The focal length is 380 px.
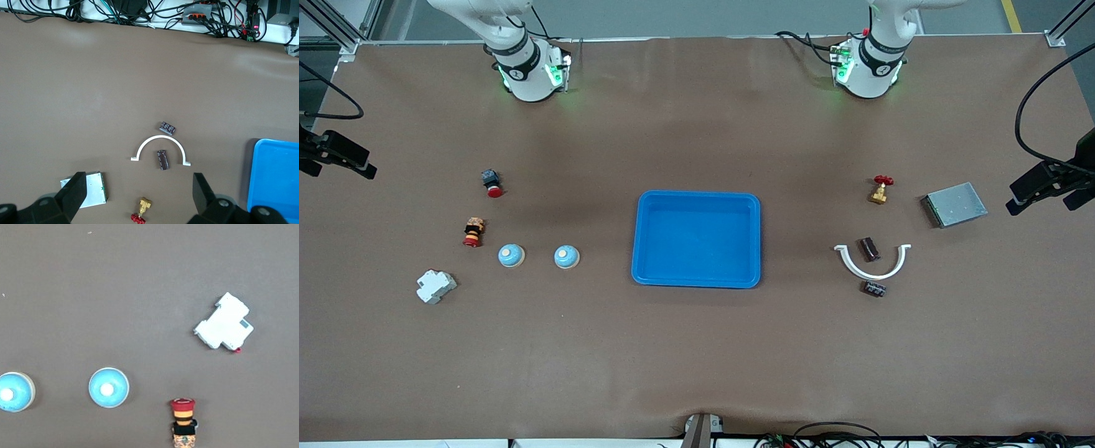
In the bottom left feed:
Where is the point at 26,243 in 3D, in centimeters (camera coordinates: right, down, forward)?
(-19.3, -14.4, 61.4)

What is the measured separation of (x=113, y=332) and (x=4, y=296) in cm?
18.1

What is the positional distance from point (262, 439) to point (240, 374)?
0.113 metres

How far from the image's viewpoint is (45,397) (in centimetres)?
61.0

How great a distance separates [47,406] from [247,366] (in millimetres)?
327

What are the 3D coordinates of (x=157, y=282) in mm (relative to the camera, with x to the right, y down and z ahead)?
(12, -82, 612)

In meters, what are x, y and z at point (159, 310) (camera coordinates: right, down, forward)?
(0.016, -0.039, 0.612)

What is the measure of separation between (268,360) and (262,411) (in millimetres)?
83

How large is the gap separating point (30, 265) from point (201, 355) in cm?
30.6

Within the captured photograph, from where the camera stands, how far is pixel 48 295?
0.613 meters

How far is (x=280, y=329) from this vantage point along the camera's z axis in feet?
2.002

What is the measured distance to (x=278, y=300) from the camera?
611 mm

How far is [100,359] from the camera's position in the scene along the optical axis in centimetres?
61.1

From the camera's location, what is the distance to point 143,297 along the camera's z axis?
61.2cm

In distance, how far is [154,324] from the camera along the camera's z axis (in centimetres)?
61.1

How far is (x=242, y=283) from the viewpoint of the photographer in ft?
2.007

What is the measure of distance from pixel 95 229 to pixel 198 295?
191 millimetres

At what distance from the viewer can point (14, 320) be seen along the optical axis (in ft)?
2.009
